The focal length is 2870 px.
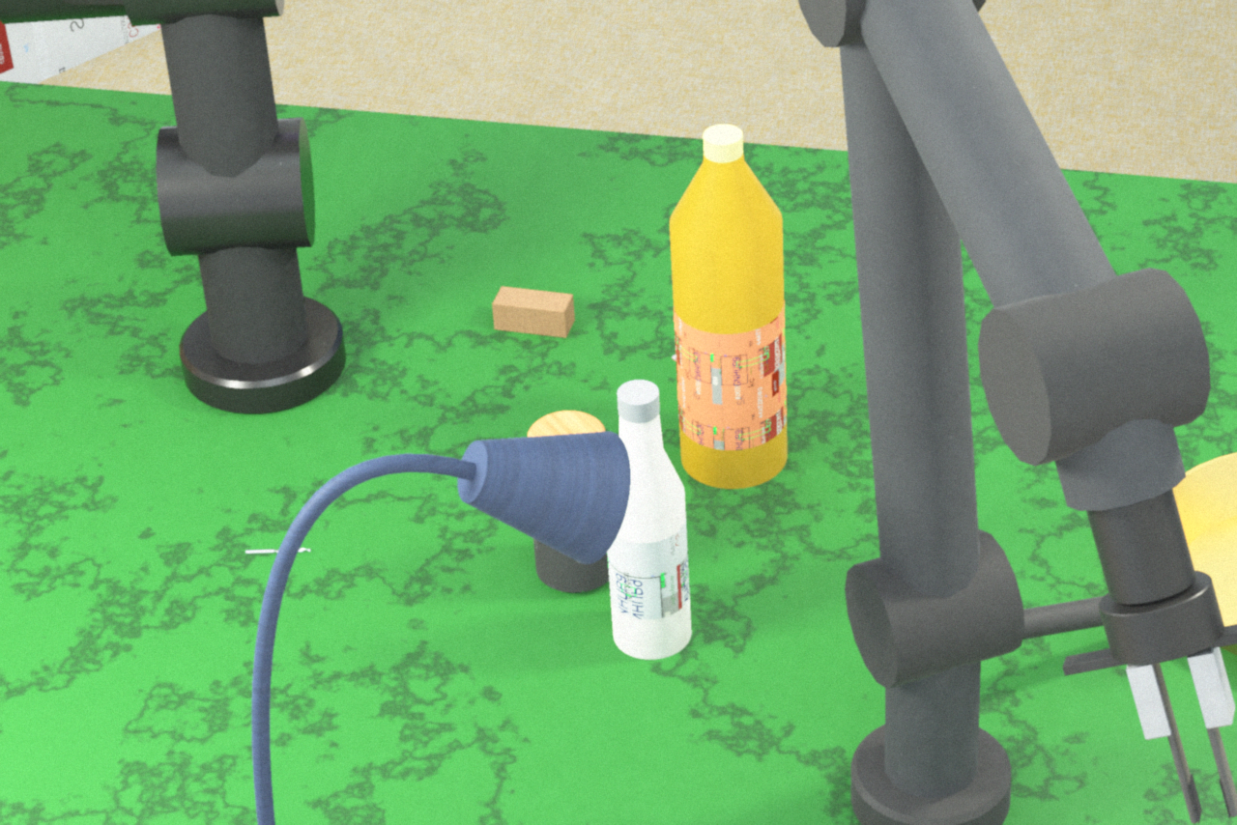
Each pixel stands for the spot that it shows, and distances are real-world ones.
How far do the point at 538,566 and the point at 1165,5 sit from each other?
261.7 cm

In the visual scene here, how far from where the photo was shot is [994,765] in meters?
2.027

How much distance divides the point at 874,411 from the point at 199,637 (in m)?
0.644

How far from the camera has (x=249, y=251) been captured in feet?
7.866

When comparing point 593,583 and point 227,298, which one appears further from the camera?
point 227,298

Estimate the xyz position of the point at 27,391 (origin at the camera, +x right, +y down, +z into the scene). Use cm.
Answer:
(-51.6, -1.8, 250.9)

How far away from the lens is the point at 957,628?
190.3cm

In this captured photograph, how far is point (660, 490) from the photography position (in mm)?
2102

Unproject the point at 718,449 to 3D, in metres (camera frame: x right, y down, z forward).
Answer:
(0.081, 0.030, 2.327)

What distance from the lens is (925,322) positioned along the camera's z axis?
1807mm

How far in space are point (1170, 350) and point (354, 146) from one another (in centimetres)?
143.9

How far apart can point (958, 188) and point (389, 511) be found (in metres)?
0.866

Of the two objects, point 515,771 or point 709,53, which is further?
point 709,53

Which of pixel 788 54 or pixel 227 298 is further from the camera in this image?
pixel 788 54

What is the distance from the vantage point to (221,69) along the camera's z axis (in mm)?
2296

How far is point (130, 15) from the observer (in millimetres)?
2258

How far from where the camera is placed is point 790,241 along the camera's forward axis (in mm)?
2637

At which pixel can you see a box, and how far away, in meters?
[533,312], 2.524 meters
